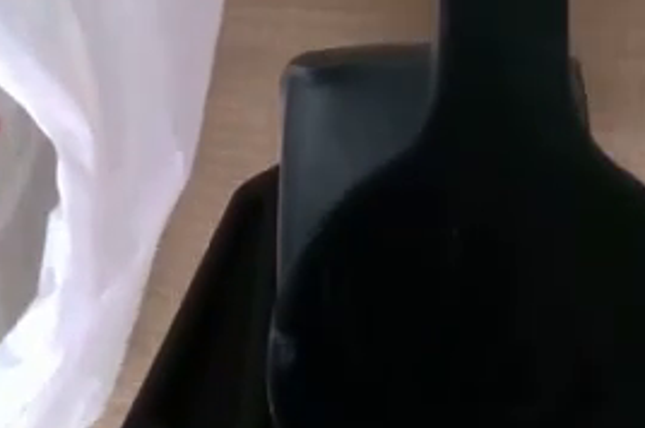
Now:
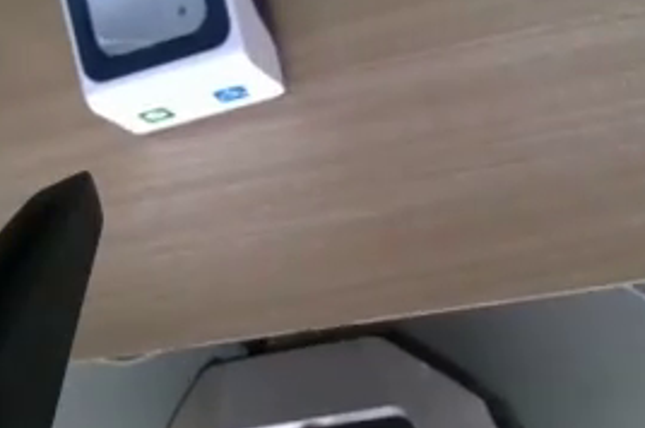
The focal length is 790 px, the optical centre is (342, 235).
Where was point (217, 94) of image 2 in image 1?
out of view
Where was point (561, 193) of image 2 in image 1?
out of view
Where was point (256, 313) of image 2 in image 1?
out of view
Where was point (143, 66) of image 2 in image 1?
out of view
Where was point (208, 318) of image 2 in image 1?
out of view
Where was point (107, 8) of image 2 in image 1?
hidden
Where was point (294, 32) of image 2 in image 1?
out of view
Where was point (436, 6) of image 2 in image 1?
out of view
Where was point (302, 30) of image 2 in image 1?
out of view
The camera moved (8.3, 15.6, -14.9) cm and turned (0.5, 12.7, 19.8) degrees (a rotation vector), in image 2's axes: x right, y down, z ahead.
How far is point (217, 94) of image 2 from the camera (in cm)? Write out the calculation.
Match in image 1: out of view, so can't triangulate
Depth by eye ≈ 41.7 cm
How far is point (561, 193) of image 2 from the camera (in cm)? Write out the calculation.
Match in image 1: out of view, so can't triangulate
Depth by eye ≈ 38.9 cm
